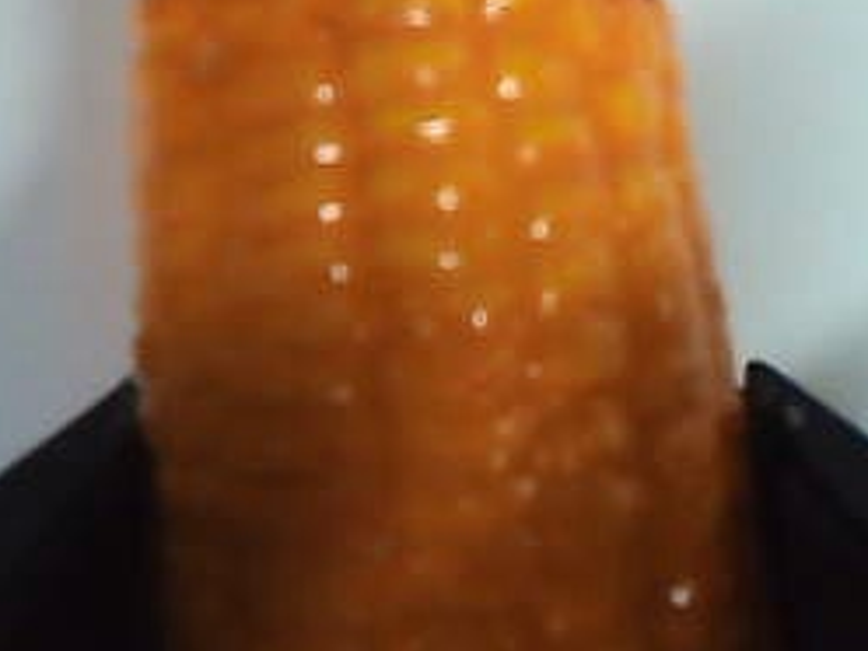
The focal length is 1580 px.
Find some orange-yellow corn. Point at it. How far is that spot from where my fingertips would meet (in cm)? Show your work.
Where the fingertips would meet: at (456, 420), depth ≈ 13.3 cm
Orange-yellow corn: at (418, 169), depth ≈ 10.7 cm
Ahead = object depth − fingertip depth = 10.7 − 13.3 = -2.6 cm
Right of the fingertips ≈ -0.3 cm
Down from the fingertips ≈ -2.2 cm
Distance = √(ahead² + right² + down²) = √((-2.6)² + (-0.3)² + (-2.2)²) = 3.4 cm
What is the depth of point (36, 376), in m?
0.16
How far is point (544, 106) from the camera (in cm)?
11.0
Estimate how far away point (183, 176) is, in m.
0.11
